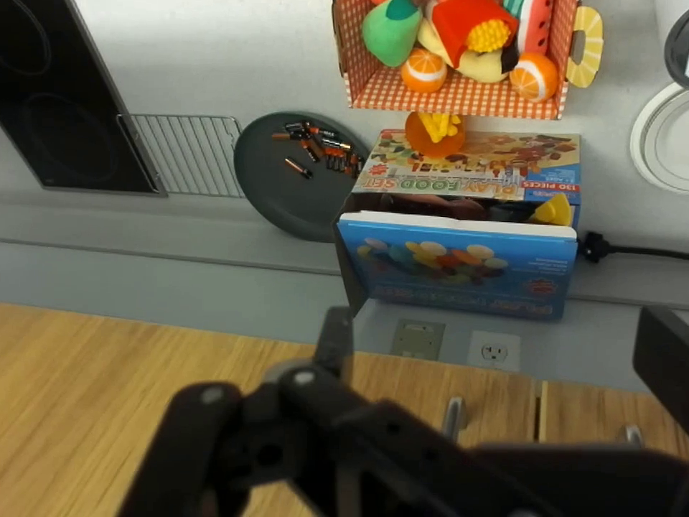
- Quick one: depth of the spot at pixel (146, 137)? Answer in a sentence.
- The photo places the spot at pixel (146, 137) at a depth of 0.876 m.
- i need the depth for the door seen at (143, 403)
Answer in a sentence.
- Measured from the camera, the door seen at (143, 403) is 0.311 m away.
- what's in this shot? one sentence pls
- A wrist or gripper camera view of a light countertop with a play food box, a checkered container of toy food, a dark plate of batteries and a wire rack, above wood-look cabinets.
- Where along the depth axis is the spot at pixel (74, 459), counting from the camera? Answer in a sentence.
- The z-distance from the camera to the spot at pixel (74, 459) is 0.295 m.
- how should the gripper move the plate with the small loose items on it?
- Grip it by the rim and keep it level so the loose items don't roll off.
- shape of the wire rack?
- flat, roughly rectangular grid
